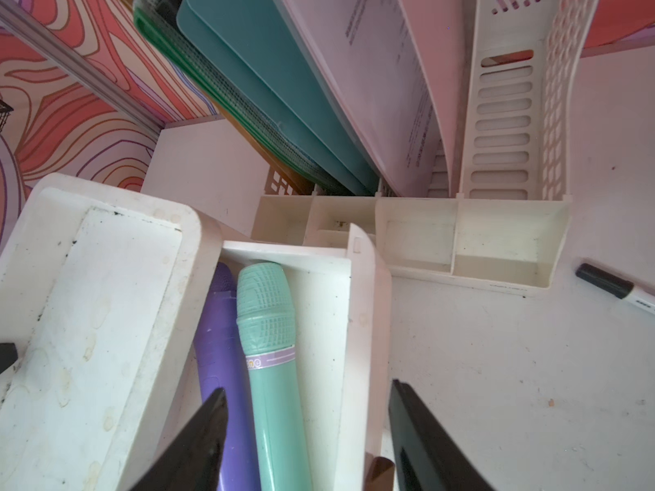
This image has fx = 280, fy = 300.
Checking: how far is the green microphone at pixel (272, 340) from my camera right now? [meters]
around 0.191 m
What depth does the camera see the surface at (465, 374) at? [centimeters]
around 31.4 cm
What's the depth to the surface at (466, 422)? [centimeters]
around 30.2 cm
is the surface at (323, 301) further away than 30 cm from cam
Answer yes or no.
no
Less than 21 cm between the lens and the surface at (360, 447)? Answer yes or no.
yes
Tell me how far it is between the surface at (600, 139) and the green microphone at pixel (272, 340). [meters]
around 0.414 m
